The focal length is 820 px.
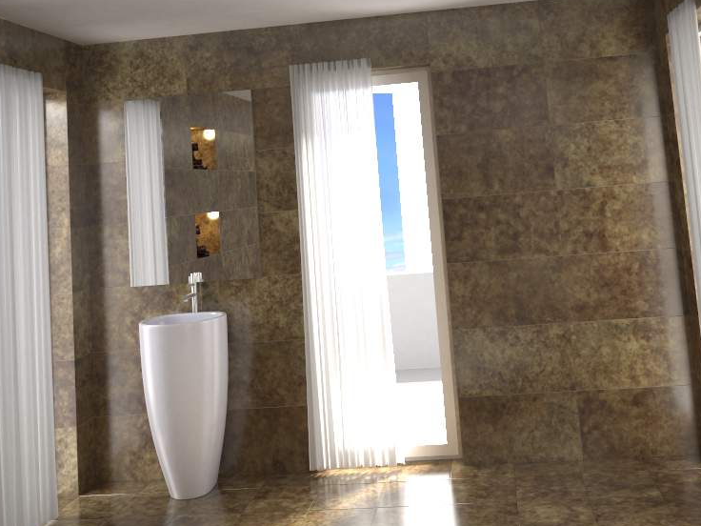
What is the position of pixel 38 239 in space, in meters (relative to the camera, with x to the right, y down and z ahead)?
(-1.58, -0.13, 4.35)

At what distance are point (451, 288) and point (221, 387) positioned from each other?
1.33 meters

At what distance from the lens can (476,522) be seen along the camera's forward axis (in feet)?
13.0

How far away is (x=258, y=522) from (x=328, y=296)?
3.79 feet

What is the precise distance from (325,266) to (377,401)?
2.55ft

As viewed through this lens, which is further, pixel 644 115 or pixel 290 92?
pixel 290 92

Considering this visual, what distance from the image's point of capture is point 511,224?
4.55 m

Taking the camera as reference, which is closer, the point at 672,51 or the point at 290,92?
the point at 672,51

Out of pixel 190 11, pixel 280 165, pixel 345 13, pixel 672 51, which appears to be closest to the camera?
pixel 672 51

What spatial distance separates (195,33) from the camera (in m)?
4.74

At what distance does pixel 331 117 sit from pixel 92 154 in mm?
1441

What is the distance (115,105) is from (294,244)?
1.35 m

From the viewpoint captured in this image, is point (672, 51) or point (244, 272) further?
point (244, 272)

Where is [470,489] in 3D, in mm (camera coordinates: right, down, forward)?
(600, 1095, 4376)

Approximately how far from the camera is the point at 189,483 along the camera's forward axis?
4.62 meters

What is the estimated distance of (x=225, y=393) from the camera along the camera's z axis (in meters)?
4.68

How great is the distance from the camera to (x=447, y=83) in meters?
4.53

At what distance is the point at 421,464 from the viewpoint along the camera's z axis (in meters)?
4.81

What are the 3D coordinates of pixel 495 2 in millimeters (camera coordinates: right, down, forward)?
(810, -1438, 4395)

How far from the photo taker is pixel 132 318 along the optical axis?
16.3ft

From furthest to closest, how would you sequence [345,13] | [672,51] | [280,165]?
[280,165] → [345,13] → [672,51]

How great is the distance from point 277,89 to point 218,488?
2174mm

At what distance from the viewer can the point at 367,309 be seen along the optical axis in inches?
185
